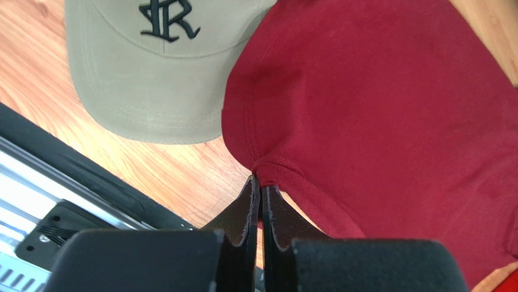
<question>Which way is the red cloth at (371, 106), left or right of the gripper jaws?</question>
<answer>I'd say right.</answer>
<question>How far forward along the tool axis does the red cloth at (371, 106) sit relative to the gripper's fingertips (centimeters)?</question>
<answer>Around 15.8 centimeters to go.</answer>
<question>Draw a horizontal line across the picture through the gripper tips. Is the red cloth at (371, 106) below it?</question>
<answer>No.</answer>
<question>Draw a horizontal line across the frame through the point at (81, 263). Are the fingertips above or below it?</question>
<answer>In the frame, the fingertips are above the point at (81, 263).</answer>
